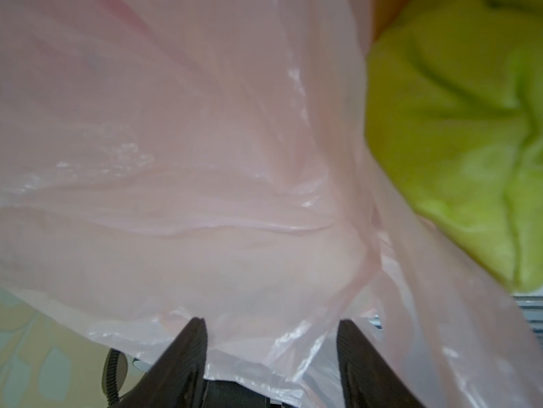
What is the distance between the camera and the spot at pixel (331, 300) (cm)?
16.8

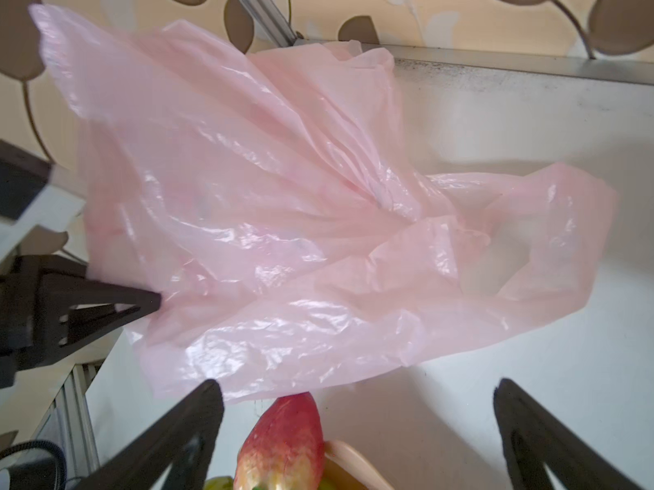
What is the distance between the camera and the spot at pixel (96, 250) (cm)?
22.8

